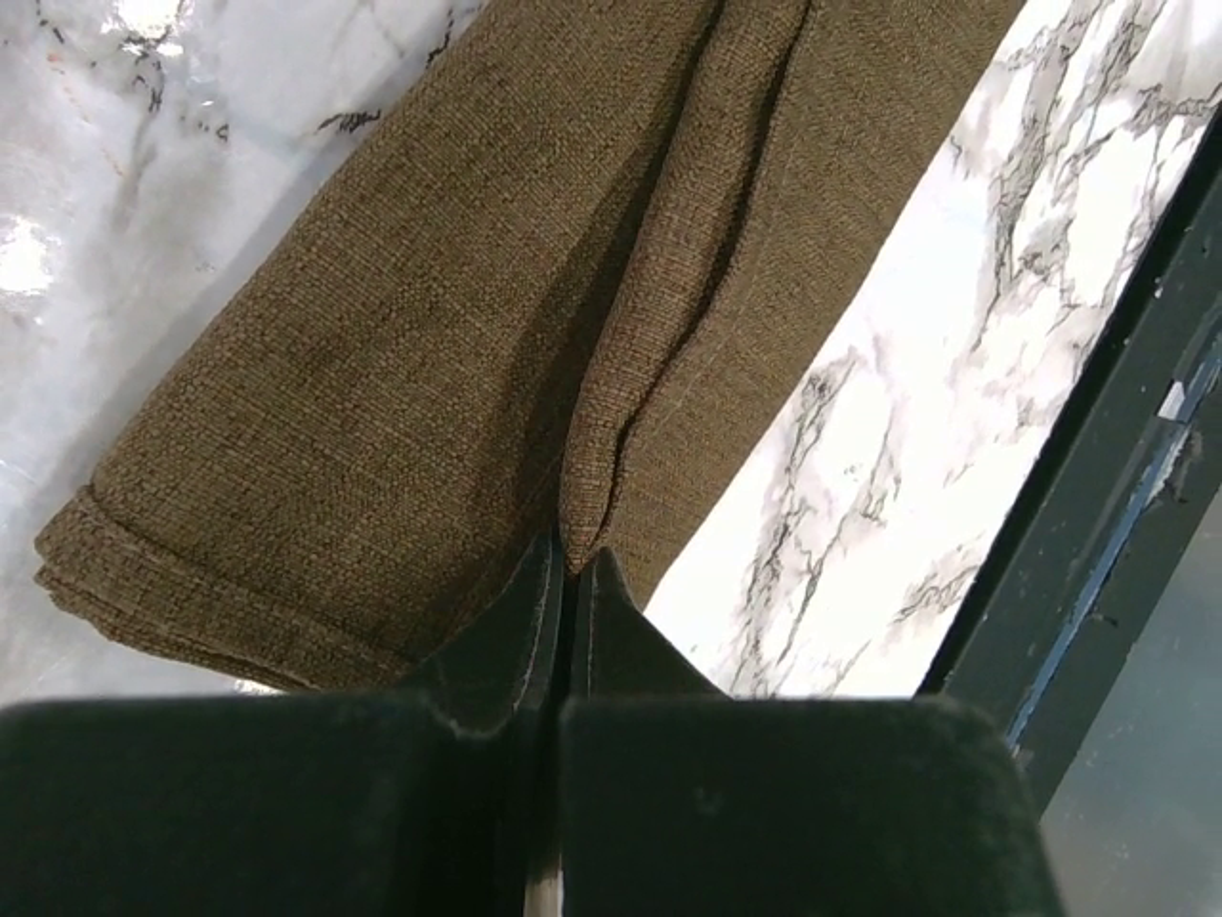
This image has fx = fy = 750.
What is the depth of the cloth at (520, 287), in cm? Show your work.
Actual size ≈ 9.6 cm
Edges: (353, 155), (739, 461)
Size in pixels = √((739 - 353)² + (461 - 155)²) = 493 px
Depth = focal length · actual size / size in pixels = 750 · 9.6 / 493 = 14.6 cm
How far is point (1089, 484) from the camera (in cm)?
28.9
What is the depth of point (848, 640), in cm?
23.7
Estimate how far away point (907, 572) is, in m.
0.243
